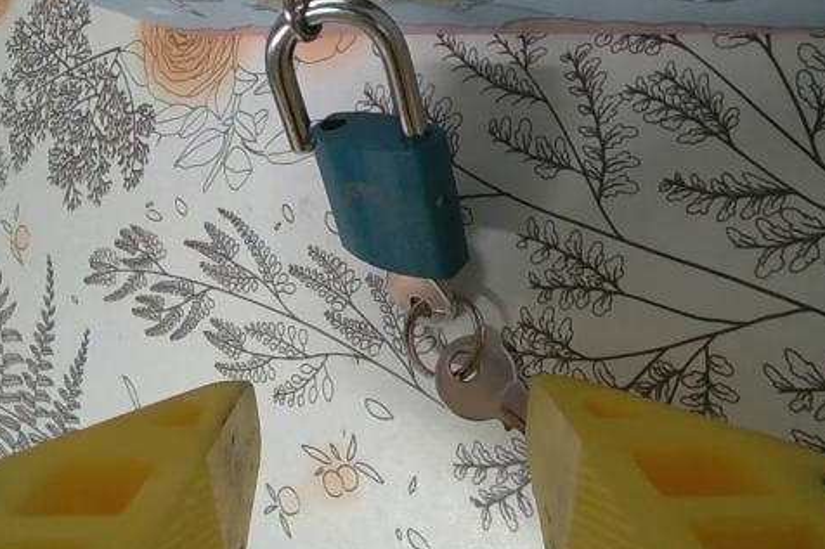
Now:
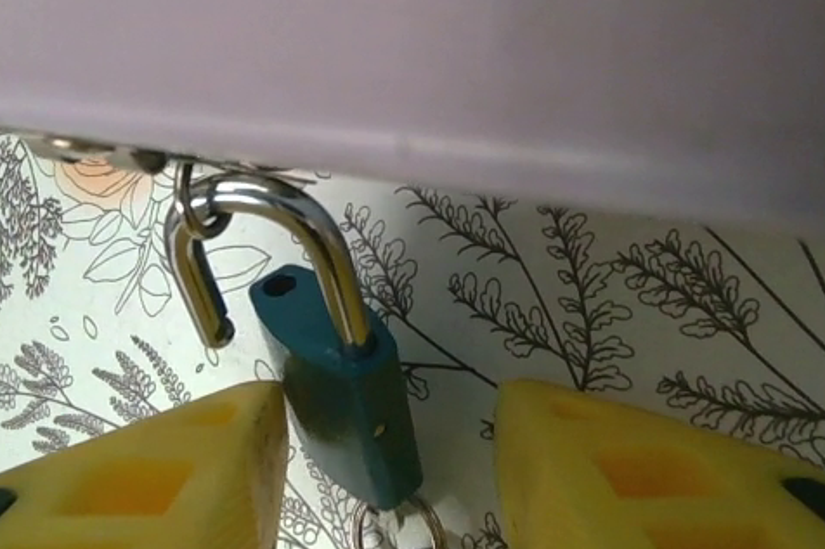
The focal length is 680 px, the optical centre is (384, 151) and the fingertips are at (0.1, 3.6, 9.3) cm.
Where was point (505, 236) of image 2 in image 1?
[534, 83]
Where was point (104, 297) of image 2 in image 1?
[193, 179]
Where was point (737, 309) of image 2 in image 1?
[722, 117]
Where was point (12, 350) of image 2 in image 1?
[112, 235]
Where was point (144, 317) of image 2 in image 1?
[229, 191]
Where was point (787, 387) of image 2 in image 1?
[762, 172]
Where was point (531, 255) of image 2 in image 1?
[555, 95]
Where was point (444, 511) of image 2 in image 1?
[486, 310]
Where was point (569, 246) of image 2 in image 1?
[586, 85]
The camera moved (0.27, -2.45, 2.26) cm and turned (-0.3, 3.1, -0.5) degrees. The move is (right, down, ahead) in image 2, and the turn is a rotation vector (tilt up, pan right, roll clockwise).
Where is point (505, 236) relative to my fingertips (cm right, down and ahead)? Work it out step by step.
In image 1: (534, 83)
Lens distortion: small
With the camera's turn undone = (534, 83) rotated by (0.3, -3.1, 0.5) degrees = (496, 81)
Parallax in y = 81 - 236 = -155 px
Pixels from centre = 81 - 151 = -70 px
Depth = (focal length * move down - pixels from centre * move ahead) / parallax = (680 * (-2.45) - (-70) * 2.26) / (-155) = (-1666 - (-158.2)) / (-155) = -1507.8 / (-155) = 9.7 cm
Right of the camera = (x - centre x) * depth / focal length = (505 - 384) * 9.7 / 680 = 1.7 cm
Down from the camera = (y - centre y) * depth / focal length = (236 - 151) * 9.7 / 680 = 1.2 cm
From the fingertips = (right, down, depth) - fingertips = (1.7, 1.2, 9.7) - (0.1, 3.6, 9.3) = (1.6, -2.4, 0.4) cm
Between the fingers? no
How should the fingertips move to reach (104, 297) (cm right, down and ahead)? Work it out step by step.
In image 1: (193, 179)
Lens distortion: small
With the camera's turn undone = (193, 179) rotated by (0.3, -3.1, 0.5) degrees = (152, 174)
Parallax in y = 174 - 297 = -123 px
Pixels from centre = 174 - 151 = 23 px
Depth = (focal length * move down - pixels from centre * move ahead) / parallax = (680 * (-2.45) - 23 * 2.26) / (-123) = (-1666 - 51.98) / (-123) = -1717.98 / (-123) = 14.0 cm
Right of the camera = (x - centre x) * depth / focal length = (104 - 384) * 14.0 / 680 = -5.8 cm
Down from the camera = (y - centre y) * depth / focal length = (297 - 151) * 14.0 / 680 = 3.0 cm
From the fingertips = (right, down, depth) - fingertips = (-5.8, 3.0, 14.0) - (0.1, 3.6, 9.3) = (-5.9, -0.6, 4.7) cm
Between the fingers? no
